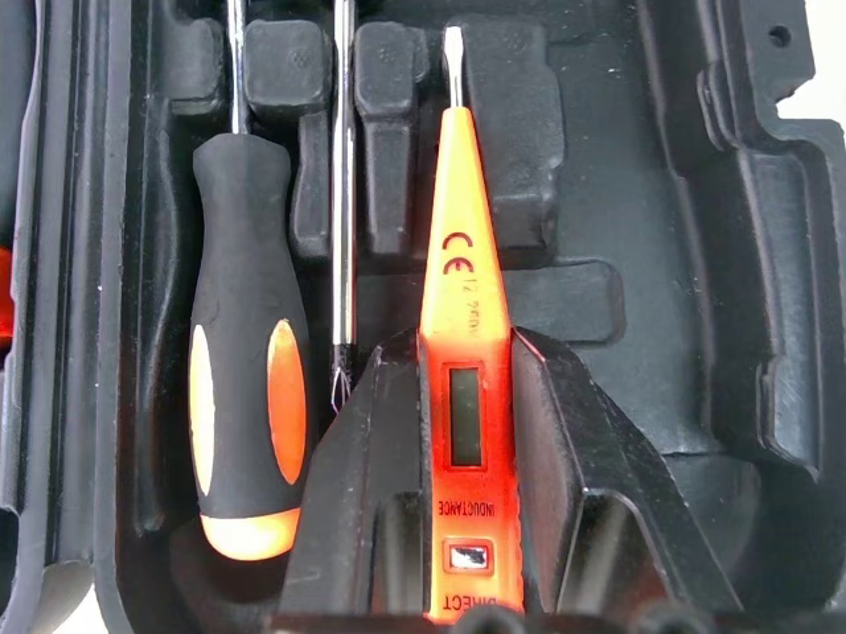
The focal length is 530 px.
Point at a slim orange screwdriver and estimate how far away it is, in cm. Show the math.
Location: (465, 326)
Edges: (421, 325), (509, 322)
Span in pixels = √((509 - 421)² + (325 - 322)²) = 88 px
Real span ≈ 1.6 cm
Distance = focal length · real span / span in pixels = 530 · 1.6 / 88 = 9.6 cm
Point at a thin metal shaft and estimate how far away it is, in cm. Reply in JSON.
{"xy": [235, 112], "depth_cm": 10.8}
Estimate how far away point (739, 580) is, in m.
0.102
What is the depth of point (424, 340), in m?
0.093
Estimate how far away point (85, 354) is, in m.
0.094
